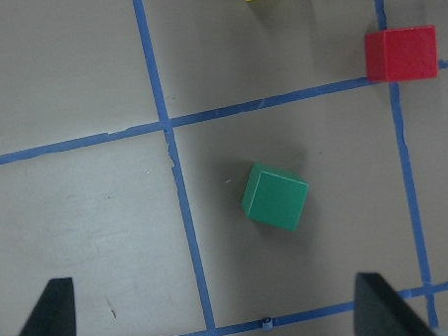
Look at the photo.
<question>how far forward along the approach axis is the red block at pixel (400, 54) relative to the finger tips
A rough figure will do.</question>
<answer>Around 29 centimeters</answer>
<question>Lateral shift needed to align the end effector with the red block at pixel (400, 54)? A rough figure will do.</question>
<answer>20 centimeters to the right</answer>
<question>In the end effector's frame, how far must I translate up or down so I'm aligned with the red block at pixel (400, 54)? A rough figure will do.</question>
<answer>9 centimeters up</answer>
